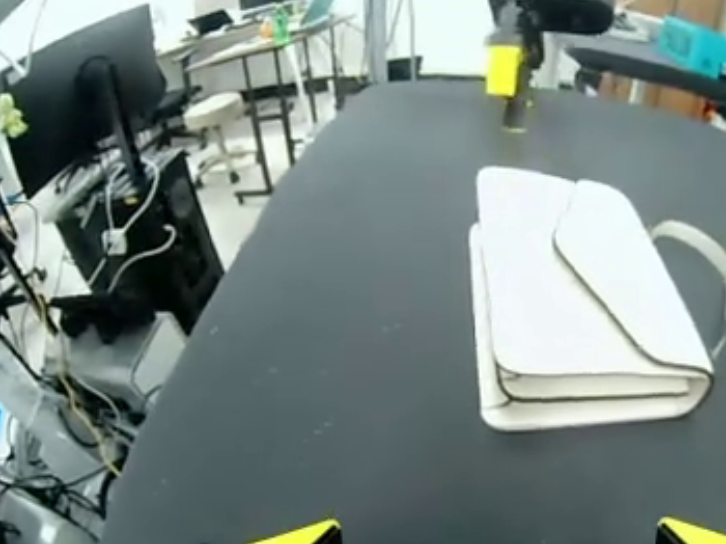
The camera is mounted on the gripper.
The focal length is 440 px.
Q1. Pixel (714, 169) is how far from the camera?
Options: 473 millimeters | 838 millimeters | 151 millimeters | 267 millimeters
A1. 473 millimeters

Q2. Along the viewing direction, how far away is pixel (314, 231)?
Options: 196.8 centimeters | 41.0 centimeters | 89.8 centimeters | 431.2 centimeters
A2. 41.0 centimeters

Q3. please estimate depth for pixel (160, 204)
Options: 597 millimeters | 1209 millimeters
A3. 1209 millimeters

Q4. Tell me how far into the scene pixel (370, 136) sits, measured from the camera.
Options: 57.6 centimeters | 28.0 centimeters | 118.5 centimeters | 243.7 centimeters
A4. 57.6 centimeters

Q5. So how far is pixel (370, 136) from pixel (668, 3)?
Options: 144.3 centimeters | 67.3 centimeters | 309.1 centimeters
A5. 309.1 centimeters

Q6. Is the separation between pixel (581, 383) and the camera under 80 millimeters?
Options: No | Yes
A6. No

